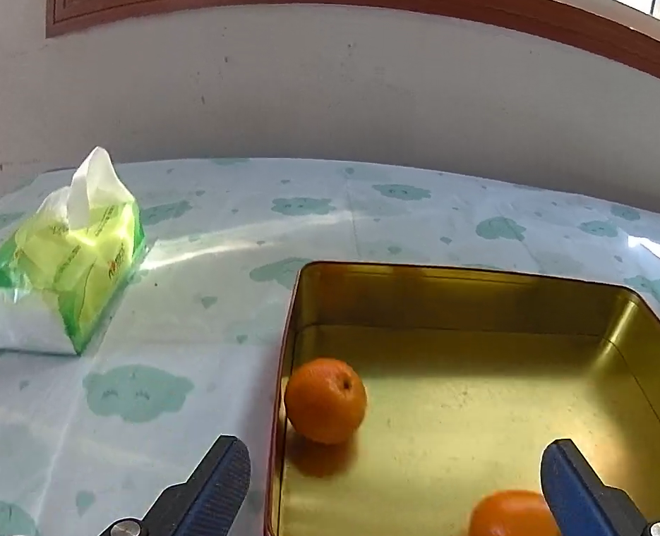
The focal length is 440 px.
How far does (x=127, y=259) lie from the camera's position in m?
0.311

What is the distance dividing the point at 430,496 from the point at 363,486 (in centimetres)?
3.2

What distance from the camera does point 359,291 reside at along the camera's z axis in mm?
269

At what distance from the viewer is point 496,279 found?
0.263m

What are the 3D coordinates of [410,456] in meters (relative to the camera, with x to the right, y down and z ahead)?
(0.039, 0.094, 0.199)

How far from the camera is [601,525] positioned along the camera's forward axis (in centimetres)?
6.3

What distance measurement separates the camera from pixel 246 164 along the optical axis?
536 millimetres

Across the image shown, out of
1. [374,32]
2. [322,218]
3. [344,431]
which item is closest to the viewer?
[344,431]

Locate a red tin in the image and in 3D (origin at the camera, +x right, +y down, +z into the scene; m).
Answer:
(463, 298), at (0.086, 0.019, 0.272)

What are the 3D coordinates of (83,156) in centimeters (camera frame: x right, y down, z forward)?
(-47.2, -22.2, 71.5)

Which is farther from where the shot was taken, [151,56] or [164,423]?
[151,56]

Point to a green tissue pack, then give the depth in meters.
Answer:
(61,270), 0.243 meters

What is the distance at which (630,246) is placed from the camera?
424 millimetres

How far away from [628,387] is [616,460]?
0.231ft

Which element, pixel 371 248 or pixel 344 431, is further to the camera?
pixel 371 248

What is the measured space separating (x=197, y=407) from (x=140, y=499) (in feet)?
0.206

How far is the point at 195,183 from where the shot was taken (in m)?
0.489

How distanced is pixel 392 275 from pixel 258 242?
0.152 meters

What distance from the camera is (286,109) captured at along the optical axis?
0.651m
